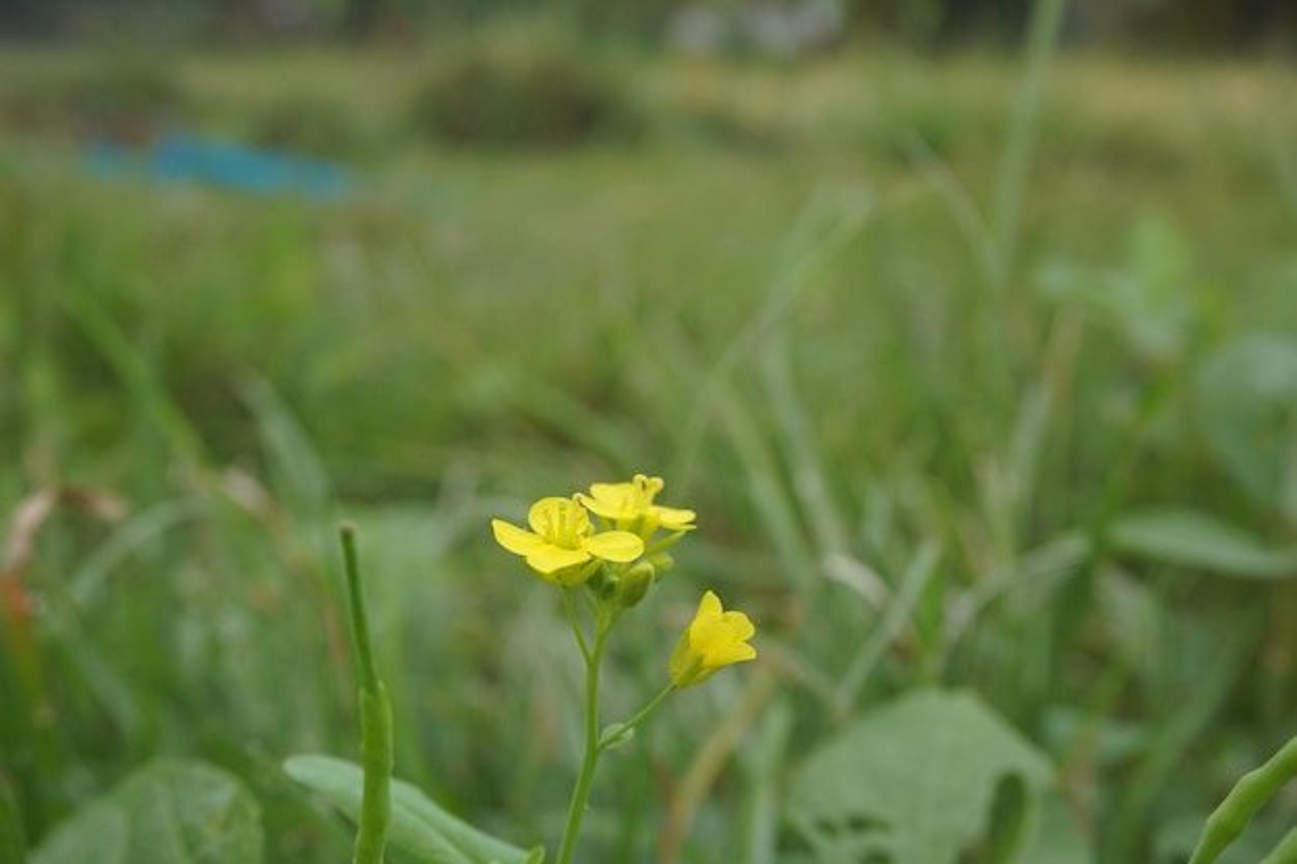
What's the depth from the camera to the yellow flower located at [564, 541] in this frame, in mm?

201 mm

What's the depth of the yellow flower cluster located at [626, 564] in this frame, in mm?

215 mm

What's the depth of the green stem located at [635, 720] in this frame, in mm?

197 mm

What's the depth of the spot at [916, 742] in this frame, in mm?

315 mm

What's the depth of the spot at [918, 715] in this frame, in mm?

321 mm

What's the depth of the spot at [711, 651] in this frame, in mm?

203 mm

